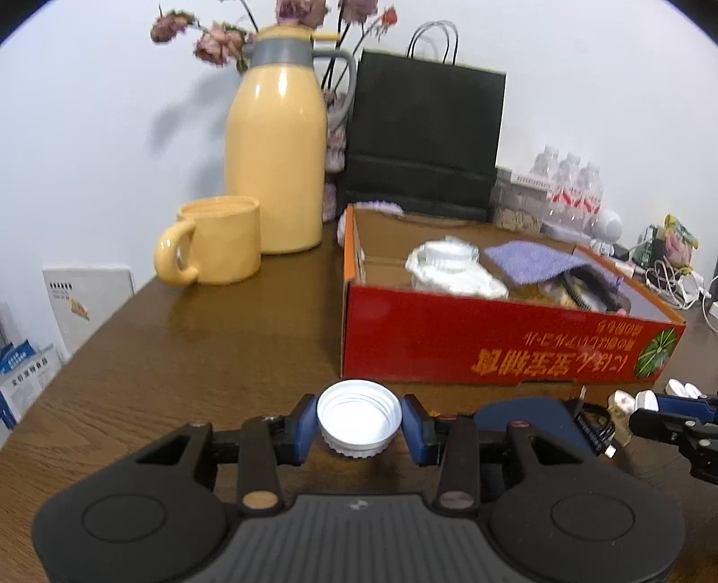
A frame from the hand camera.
Which sits further from the lens, the upturned white ribbed plastic cap located at column 359, row 415 or the brown wooden desk located at column 202, row 358?
The brown wooden desk
The spot at pixel column 421, row 483 — depth? Round it.
About 0.16m
Can you tell how far the spot at pixel column 546, row 137 is from the camera? Round it.
About 0.56m
